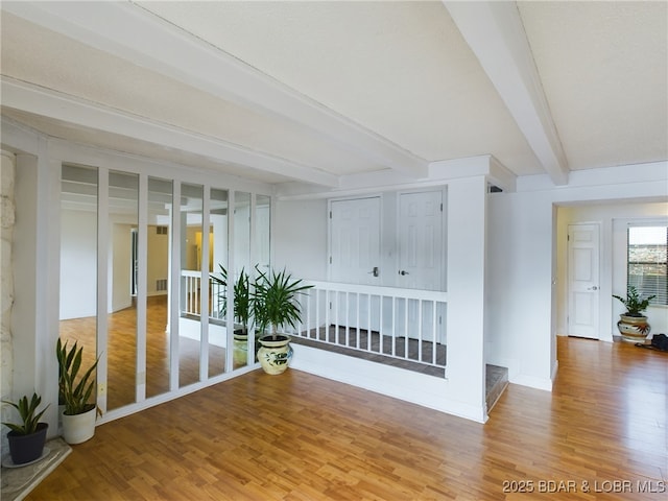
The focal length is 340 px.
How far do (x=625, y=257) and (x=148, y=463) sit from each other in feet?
23.1

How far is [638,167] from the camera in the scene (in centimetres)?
326

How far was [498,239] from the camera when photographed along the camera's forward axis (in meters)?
4.09

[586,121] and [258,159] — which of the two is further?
[258,159]

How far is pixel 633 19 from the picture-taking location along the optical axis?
1.23 m

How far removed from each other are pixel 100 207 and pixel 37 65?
154 cm

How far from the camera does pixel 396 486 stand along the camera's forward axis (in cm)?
217

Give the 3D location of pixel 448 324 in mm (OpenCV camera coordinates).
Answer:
(1107, 713, 3307)

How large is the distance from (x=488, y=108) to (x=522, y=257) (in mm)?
2453

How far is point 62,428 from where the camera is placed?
106 inches

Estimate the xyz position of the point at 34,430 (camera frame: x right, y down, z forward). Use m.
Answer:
(-2.07, 1.25, 2.37)

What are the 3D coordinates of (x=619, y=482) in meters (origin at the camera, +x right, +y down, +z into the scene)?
(1.86, 1.51, 2.22)

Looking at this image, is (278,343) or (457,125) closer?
(457,125)

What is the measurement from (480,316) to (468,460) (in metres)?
1.18

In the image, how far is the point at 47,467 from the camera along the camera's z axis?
2.29 metres

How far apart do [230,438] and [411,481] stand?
4.67 feet

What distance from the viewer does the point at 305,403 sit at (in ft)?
11.0

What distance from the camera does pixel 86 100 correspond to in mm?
1987

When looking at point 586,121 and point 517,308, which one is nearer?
point 586,121

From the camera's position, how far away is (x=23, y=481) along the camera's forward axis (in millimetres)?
2133

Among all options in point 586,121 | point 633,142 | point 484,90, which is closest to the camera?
point 484,90

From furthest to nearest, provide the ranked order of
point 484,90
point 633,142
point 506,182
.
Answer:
1. point 506,182
2. point 633,142
3. point 484,90

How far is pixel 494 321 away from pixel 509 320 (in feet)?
0.59
